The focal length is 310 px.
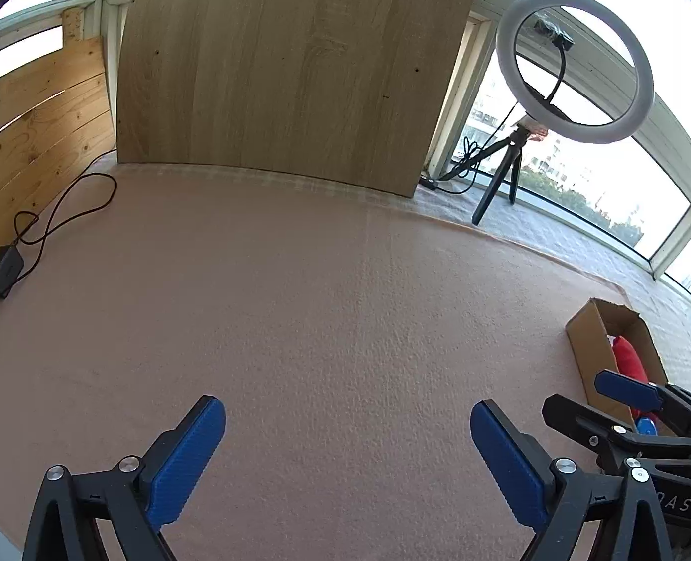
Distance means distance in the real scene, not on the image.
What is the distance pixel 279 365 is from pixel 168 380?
0.099m

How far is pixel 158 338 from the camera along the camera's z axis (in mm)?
238

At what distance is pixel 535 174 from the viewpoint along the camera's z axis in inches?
22.73

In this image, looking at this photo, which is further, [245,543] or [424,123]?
[424,123]

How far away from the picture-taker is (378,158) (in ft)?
1.462

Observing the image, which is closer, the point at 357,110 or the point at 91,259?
the point at 91,259

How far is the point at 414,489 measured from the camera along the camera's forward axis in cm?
19.3

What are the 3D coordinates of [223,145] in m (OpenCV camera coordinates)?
(-0.196, -0.222, 0.433)

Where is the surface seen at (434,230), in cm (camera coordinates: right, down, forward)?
(13.0, -7.4, 43.0)

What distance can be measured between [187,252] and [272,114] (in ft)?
0.809

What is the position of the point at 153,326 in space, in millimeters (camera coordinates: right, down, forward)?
(-181, 39, 245)

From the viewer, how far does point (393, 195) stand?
0.478 m

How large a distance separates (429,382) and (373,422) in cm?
6.8

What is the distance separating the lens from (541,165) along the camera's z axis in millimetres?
559

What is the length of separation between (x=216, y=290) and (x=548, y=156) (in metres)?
0.704

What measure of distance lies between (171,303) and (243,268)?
0.085m

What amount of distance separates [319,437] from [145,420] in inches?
5.63

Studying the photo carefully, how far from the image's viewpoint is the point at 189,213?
1.180ft

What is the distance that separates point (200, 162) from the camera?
0.448 m

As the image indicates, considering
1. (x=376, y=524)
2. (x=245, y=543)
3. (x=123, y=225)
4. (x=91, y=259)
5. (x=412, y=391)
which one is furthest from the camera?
(x=123, y=225)

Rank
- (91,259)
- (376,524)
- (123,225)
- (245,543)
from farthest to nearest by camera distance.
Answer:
(123,225)
(91,259)
(376,524)
(245,543)

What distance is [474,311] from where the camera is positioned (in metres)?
0.335

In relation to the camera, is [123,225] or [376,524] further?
[123,225]
